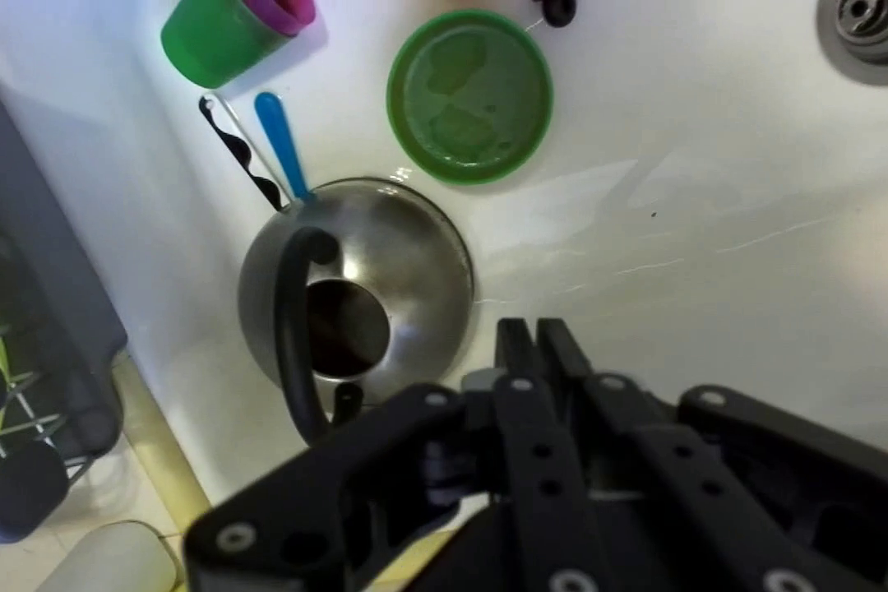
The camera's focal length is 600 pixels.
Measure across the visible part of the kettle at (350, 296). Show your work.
Actual size ≈ 18.3 cm
Edge pixels: (250, 348), (461, 241)
Size in the image = sqrt((461 - 250)^2 + (348 - 241)^2) = 237 px
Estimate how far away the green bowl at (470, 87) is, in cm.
43.3
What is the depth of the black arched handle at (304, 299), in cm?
35.5
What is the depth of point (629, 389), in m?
0.13
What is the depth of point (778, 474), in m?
0.11
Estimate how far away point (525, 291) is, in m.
0.53
